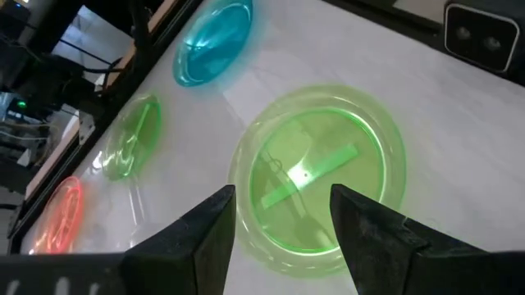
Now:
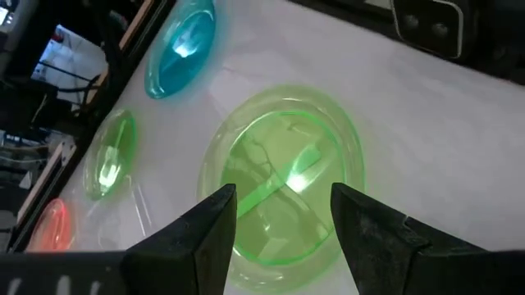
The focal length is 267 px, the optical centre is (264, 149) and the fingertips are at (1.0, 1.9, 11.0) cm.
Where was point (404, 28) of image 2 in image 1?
[453, 39]
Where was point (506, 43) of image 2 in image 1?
out of view
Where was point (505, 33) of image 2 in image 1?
out of view
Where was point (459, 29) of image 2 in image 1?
[513, 45]
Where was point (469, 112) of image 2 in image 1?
[513, 123]
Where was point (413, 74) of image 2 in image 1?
[456, 84]
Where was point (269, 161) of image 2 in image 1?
[305, 155]
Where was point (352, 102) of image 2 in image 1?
[394, 105]
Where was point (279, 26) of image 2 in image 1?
[316, 27]
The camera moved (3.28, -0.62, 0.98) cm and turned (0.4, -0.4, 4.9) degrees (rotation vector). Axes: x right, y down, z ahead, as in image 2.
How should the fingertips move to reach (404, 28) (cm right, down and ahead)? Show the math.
Match in image 1: (453, 39)
Lens distortion: small
Without the rotation = (453, 39) rotated by (-0.4, 0.4, -4.9) degrees = (445, 25)
Shift in x = 445 − 404 = 41 px
Pixels from centre = 445 − 264 = 181 px
Depth = (focal length × move right − pixels from centre × move ahead) / shift = (267 × 3.28 − 181 × 0.98) / 41 = (875.76 − 177.38) / 41 = 698.38 / 41 = 17.0 cm
Right of the camera ≈ 9.1 cm
Down from the camera ≈ -7.9 cm
Offset = (right, down, depth) − fingertips = (9.1, -7.9, 17.0) − (1.0, 1.9, 11.0) = (8.1, -9.8, 6.0) cm
Would the fingertips close on that exact spot? no
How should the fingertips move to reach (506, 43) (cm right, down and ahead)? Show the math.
Match in image 1: out of view, so can't triangulate
Estimated depth ≈ 13.9 cm
Right of the camera ≈ 12.8 cm
Down from the camera ≈ -5.7 cm
Offset = (right, down, depth) − fingertips = (12.8, -5.7, 13.9) − (1.0, 1.9, 11.0) = (11.8, -7.6, 2.9) cm
Would the fingertips close on that exact spot? no
